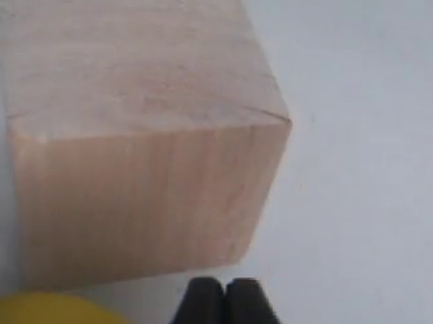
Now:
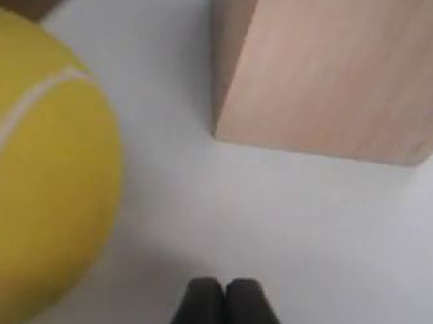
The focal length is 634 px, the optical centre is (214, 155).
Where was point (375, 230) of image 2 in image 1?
out of view
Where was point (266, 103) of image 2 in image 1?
[66, 253]
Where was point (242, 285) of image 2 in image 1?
on the gripper
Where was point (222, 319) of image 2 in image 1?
on the gripper
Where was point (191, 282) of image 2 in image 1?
on the gripper
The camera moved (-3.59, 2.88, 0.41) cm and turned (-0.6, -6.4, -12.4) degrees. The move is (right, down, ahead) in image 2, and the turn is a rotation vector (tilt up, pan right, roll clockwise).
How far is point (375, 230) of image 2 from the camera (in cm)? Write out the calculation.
Match in image 1: out of view, so can't triangulate
Estimated depth: about 16.3 cm
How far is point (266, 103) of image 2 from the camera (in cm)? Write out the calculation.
Match in image 1: (66, 253)
Lens distortion: small
With the camera's turn undone = (66, 253) rotated by (0.6, 6.4, 12.4) degrees = (122, 219)
Parallax in x = 122 - 266 = -144 px
Pixels from centre = 122 - 214 = -92 px
Depth = (focal length * move right - pixels from centre * move ahead) / parallax = (634 * (-3.59) - (-92) * 0.41) / (-144) = (-2276.06 - (-37.72)) / (-144) = -2238.34 / (-144) = 15.5 cm
